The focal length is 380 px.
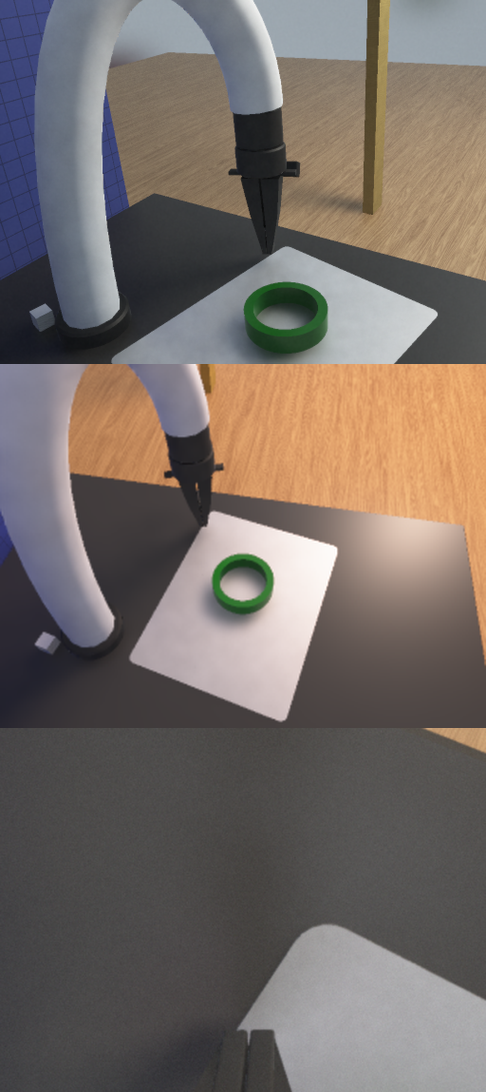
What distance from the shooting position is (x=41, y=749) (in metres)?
0.089

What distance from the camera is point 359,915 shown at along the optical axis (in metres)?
0.100

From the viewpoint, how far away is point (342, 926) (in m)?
0.102

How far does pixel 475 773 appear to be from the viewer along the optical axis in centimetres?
8.4

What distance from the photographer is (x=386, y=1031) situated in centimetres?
11.5

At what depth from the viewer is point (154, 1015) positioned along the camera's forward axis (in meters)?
0.118

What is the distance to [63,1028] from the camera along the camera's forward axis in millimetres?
122

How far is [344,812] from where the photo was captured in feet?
0.294

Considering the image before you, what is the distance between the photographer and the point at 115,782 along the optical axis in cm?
9.1
